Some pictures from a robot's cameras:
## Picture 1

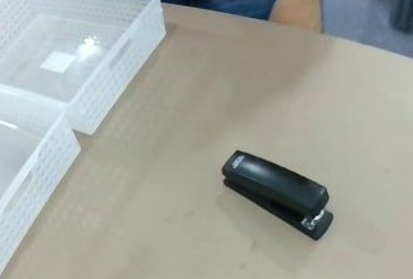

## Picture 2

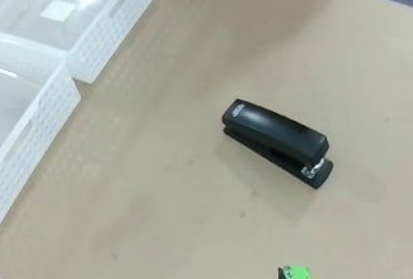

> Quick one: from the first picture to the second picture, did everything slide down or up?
up
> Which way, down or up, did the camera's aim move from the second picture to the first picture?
up
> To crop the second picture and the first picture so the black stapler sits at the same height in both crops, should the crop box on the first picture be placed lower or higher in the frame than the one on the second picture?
lower
